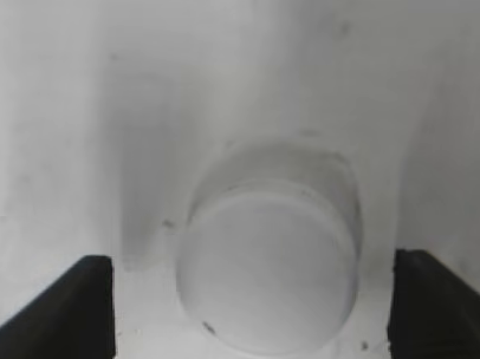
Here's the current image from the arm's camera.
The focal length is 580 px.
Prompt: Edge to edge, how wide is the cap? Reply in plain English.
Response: Close to 0.039 m.

